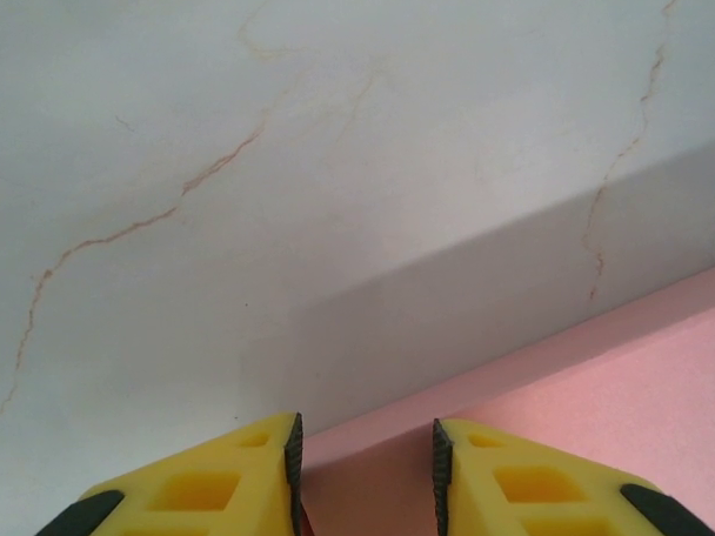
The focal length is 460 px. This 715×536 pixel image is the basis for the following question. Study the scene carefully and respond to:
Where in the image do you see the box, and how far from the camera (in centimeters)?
(610, 399), 9.6 centimeters

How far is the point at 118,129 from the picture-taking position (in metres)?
0.128

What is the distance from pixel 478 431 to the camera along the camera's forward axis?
0.268 feet

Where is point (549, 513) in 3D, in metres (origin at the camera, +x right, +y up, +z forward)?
(0.024, -0.031, 0.058)

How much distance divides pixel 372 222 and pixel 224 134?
0.048 meters

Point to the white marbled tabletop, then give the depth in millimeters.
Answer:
(281,163), 131 millimeters

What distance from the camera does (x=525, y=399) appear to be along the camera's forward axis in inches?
3.76

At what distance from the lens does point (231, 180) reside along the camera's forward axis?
0.130 metres

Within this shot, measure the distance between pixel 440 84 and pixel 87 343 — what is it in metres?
0.123

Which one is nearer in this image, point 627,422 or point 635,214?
point 627,422

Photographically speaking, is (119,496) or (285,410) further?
(285,410)

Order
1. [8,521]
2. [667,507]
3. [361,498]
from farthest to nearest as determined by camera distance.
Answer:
[8,521] > [361,498] > [667,507]

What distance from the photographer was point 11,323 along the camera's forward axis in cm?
12.6

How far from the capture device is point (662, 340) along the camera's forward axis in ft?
0.317

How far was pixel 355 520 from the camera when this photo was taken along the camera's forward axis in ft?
0.307

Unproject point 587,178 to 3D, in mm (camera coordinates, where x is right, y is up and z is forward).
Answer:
(69, 27, 136)

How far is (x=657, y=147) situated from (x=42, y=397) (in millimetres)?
192

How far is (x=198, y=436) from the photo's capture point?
0.129 meters
